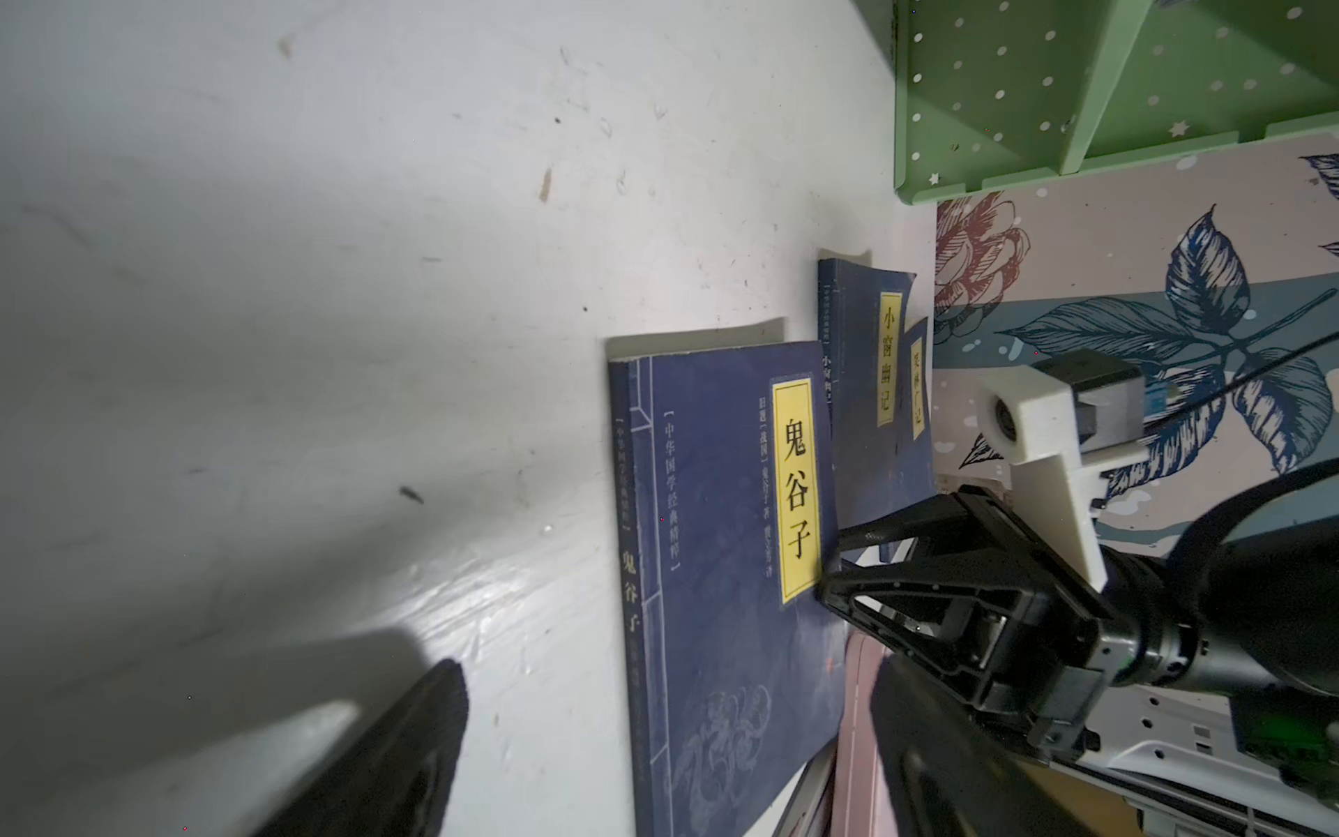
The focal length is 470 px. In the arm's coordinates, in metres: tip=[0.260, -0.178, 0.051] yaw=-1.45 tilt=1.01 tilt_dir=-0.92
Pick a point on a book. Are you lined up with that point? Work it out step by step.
Book: at (722, 440)
Spot straight below the gripper: (531, 625)
Offset right in the picture ≈ 0.073 m
Offset up in the picture ≈ 0.038 m
Picture right, in the arm's axes = (cos(yaw), sin(yaw)) = (cos(-1.45), sin(-1.45)) = (0.121, -0.993)
Picture up, in the arm's axes = (-sin(yaw), cos(yaw)) = (0.993, 0.121)
Move = offset right × picture right + offset up × picture up = 0.073 × (0.121, -0.993) + 0.038 × (0.993, 0.121) = (0.047, -0.068) m
Goal = tip + move = (0.260, -0.178) + (0.047, -0.068) = (0.307, -0.246) m
Length of the move = √(0.047² + (-0.068)²) = 0.083 m
Lined up (within 0.02 m)? 0.083 ≥ 0.02, so no
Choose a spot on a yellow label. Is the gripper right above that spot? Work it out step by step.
Yellow label: at (792, 396)
Spot straight below the gripper: (531, 625)
Offset right in the picture ≈ 0.122 m
Offset up in the picture ≈ 0.054 m
Picture right, in the arm's axes = (cos(yaw), sin(yaw)) = (cos(-1.45), sin(-1.45)) = (0.121, -0.993)
Picture up, in the arm's axes = (-sin(yaw), cos(yaw)) = (0.993, 0.121)
Move = offset right × picture right + offset up × picture up = 0.122 × (0.121, -0.993) + 0.054 × (0.993, 0.121) = (0.068, -0.115) m
Goal = tip + move = (0.260, -0.178) + (0.068, -0.115) = (0.328, -0.293) m
Length of the move = √(0.068² + (-0.115)²) = 0.134 m
Lined up (within 0.02 m)? 0.134 ≥ 0.02, so no
